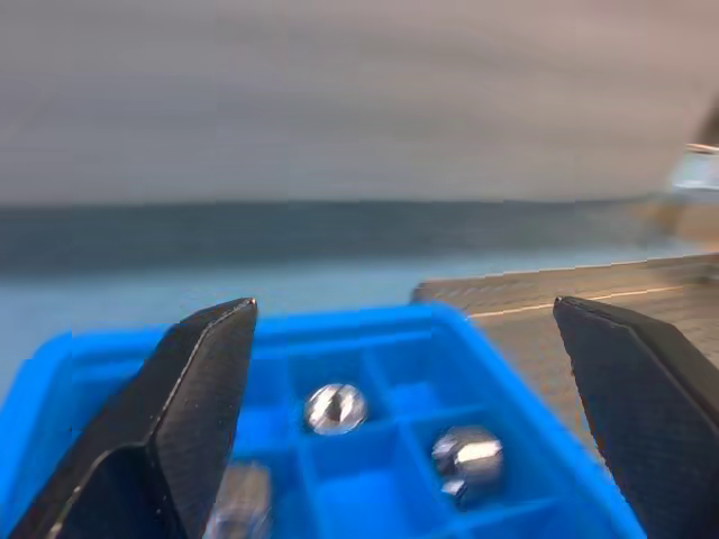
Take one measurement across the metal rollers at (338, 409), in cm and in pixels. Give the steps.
Actual size ≈ 3.5 cm
Endpoints: (305, 409), (366, 409)
Size in pixels = 366 - 305 = 61 px
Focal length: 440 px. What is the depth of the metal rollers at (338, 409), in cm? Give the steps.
Depth = focal length × actual size / size in pixels = 440 × 3.5 / 61 = 25.2 cm
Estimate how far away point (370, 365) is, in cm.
26.0
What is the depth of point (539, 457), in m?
0.206
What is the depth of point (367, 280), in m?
0.424
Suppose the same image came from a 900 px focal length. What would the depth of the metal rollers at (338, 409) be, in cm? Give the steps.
Depth = focal length × actual size / size in pixels = 900 × 3.5 / 61 = 51.6 cm
